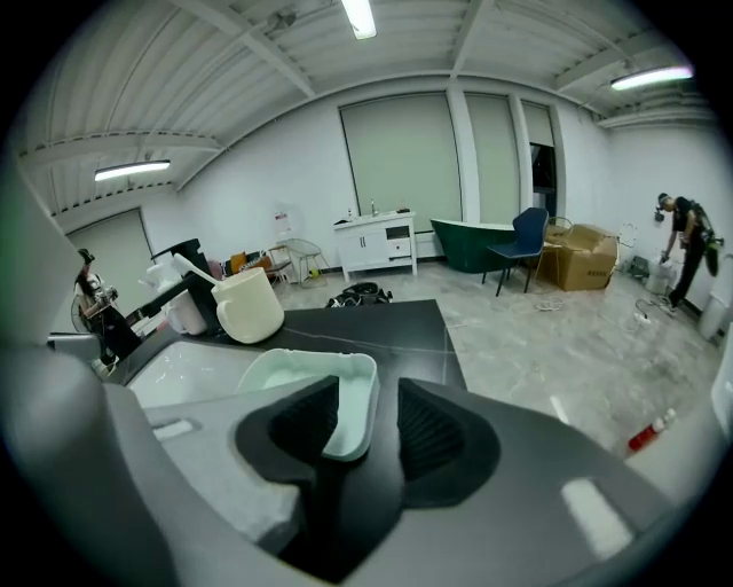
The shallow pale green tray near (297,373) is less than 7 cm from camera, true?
no

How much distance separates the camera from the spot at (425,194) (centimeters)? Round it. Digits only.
229

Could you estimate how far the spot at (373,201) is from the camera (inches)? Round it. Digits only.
96

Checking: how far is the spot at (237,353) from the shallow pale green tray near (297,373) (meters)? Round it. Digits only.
0.13

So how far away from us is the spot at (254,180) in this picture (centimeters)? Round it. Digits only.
235

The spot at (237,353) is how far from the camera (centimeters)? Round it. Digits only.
22

